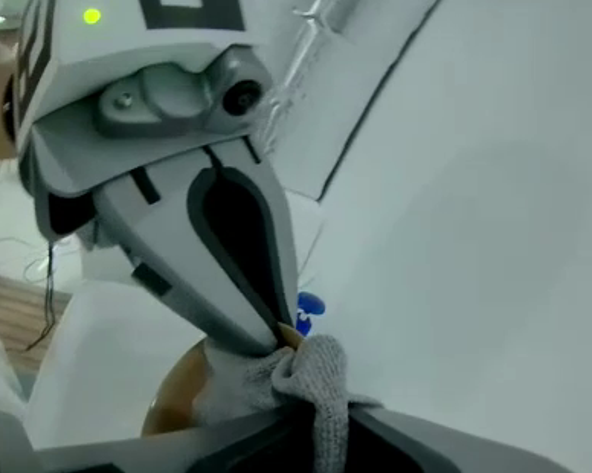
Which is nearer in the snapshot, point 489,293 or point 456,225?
point 489,293

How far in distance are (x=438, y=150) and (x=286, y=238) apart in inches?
11.22

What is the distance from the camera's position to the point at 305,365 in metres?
0.090

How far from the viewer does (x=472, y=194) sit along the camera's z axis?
21.8 centimetres

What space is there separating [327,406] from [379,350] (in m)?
0.228

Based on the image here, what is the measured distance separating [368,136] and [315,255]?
28.7cm

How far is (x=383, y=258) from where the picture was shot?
31.7 cm

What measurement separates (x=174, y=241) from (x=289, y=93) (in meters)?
0.489

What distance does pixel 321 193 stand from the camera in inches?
22.68

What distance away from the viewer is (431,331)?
0.681ft

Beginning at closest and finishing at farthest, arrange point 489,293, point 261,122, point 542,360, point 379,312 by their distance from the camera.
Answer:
point 542,360 → point 489,293 → point 379,312 → point 261,122

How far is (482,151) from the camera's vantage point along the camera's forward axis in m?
0.218

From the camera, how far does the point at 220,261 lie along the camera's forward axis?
0.298 ft

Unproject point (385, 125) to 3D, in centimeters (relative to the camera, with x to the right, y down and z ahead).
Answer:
(16.8, -22.6, 42.6)

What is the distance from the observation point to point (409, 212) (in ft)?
0.985

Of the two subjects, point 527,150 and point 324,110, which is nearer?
point 527,150

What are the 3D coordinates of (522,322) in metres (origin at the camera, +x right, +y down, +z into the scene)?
(0.192, 0.065, 0.128)

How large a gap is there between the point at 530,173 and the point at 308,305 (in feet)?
0.912

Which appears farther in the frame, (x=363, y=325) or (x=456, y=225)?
(x=363, y=325)

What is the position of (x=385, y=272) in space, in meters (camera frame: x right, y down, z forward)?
(0.126, 0.049, 0.306)

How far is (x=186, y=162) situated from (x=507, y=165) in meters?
0.285

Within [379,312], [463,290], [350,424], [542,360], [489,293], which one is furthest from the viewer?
[379,312]

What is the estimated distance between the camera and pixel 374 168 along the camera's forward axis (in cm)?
41.4
